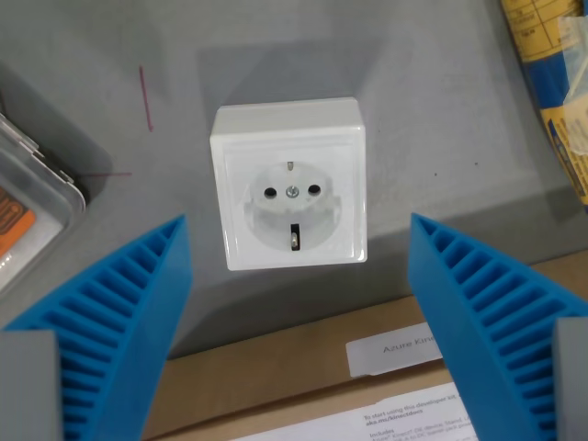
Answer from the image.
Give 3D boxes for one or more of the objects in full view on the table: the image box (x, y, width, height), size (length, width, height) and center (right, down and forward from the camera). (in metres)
white power socket: [210, 98, 157, 172]; [0.060, 0.059, 0.052]; [-0.001, -0.018, 0.246] m

